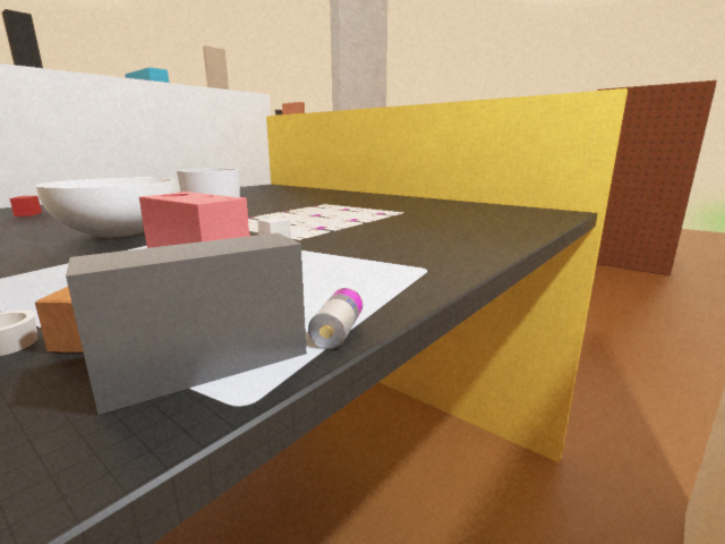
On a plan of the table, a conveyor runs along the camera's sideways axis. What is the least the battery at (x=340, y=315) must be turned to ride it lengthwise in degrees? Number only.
77
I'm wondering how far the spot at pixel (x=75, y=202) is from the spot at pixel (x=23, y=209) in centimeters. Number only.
38.6
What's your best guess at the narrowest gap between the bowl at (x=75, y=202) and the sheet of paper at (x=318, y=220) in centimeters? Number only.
7.0
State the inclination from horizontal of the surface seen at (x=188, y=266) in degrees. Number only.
90
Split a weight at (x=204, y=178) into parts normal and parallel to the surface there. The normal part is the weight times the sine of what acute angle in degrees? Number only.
1
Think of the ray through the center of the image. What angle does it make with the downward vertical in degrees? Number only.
73
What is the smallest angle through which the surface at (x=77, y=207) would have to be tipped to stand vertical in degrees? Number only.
16
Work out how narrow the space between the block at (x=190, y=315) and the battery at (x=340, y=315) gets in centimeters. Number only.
0.5
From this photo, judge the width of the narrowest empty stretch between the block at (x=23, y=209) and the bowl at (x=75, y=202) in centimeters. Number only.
23.5
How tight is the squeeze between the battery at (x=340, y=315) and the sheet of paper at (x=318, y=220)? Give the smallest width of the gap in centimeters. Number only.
28.3
